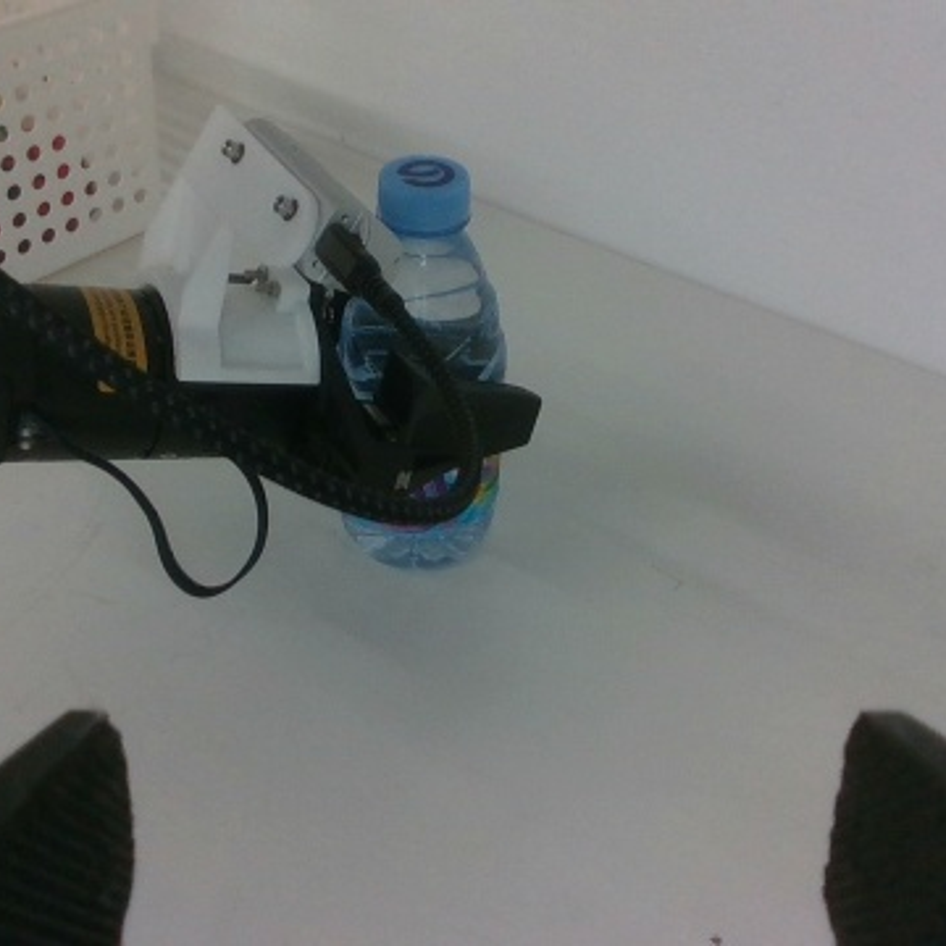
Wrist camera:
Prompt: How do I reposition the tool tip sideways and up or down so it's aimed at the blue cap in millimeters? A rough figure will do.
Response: 10 left, 24 up

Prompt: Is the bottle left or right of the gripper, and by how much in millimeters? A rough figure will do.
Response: 5 left

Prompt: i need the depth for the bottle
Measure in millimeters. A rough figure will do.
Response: 411

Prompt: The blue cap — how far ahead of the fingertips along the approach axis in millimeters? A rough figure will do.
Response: 311

